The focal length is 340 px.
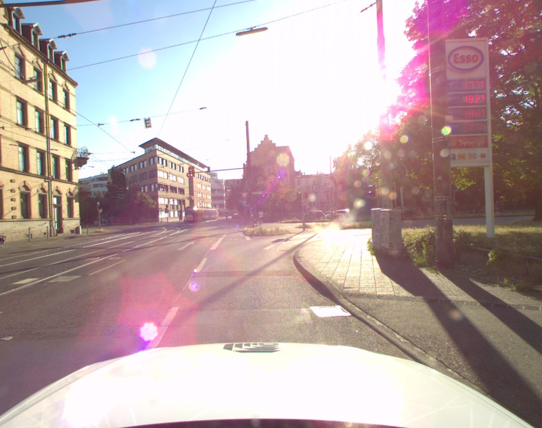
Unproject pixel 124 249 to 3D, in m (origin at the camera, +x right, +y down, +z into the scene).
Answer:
(-7.01, 1.65, 15.50)

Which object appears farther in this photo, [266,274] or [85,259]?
[85,259]

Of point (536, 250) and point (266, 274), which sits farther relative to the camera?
point (266, 274)

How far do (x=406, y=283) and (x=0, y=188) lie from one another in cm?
2543

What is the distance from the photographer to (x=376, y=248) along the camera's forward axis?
1094 cm

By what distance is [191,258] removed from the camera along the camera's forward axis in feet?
39.4

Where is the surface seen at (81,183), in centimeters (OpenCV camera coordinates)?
(-1955, -313, 3319)

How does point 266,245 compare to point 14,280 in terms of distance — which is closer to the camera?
point 14,280

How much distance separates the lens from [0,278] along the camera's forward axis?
333 inches

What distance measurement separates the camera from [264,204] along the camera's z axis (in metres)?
59.0

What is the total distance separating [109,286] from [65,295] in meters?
0.93

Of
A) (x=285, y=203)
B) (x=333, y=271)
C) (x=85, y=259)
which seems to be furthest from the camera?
(x=285, y=203)

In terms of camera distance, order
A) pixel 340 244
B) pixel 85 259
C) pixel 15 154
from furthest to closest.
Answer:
pixel 15 154, pixel 340 244, pixel 85 259

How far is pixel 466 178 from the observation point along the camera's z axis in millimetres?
19988

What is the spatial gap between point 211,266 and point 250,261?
4.89ft

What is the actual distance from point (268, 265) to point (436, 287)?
5001 mm

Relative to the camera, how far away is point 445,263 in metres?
7.56

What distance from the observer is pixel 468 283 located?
6.28 m

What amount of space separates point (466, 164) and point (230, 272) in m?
9.37

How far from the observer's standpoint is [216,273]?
870cm

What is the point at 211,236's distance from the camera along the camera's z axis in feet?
78.1

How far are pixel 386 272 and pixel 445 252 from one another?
1279 millimetres

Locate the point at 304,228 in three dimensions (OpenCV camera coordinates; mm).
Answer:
(2576, 1209, 27297)
